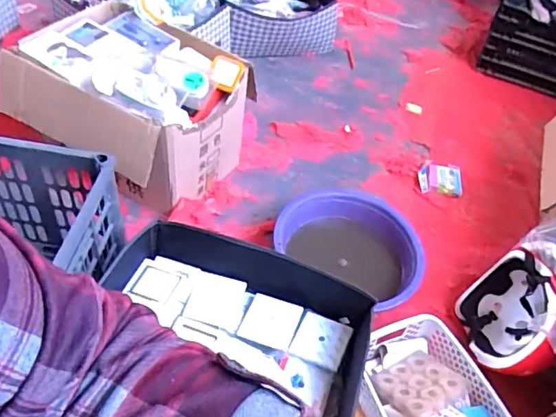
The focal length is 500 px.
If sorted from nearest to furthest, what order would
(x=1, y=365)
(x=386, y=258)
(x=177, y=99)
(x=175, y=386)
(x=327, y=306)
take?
(x=1, y=365) → (x=175, y=386) → (x=327, y=306) → (x=177, y=99) → (x=386, y=258)

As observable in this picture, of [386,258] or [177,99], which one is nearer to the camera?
[177,99]

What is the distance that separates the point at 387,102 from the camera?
4.993 feet

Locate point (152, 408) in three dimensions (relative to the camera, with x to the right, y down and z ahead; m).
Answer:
(-0.071, 0.113, 0.283)

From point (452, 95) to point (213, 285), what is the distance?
3.541 ft

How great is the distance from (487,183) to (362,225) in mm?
469

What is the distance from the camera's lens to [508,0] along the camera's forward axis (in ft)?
5.31

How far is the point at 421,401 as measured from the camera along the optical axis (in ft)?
2.57

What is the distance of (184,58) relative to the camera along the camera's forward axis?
1087 millimetres

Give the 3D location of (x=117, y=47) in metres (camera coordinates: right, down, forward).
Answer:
(-0.325, -0.325, 1.039)

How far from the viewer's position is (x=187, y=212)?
108.3cm

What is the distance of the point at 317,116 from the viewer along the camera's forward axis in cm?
148.9

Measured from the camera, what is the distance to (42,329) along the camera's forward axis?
26.8 cm

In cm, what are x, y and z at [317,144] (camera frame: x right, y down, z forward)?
(10.9, -17.1, 136.6)

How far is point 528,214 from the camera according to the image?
123.5 centimetres

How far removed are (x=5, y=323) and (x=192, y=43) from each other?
38.34 inches

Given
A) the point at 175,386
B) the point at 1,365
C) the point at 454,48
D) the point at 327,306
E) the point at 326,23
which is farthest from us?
the point at 454,48

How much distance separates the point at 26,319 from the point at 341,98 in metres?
1.40

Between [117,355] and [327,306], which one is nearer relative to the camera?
[117,355]

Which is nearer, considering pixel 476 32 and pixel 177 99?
pixel 177 99

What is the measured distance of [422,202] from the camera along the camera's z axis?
124.4 cm

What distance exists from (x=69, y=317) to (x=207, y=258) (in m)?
0.59

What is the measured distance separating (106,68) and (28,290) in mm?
796
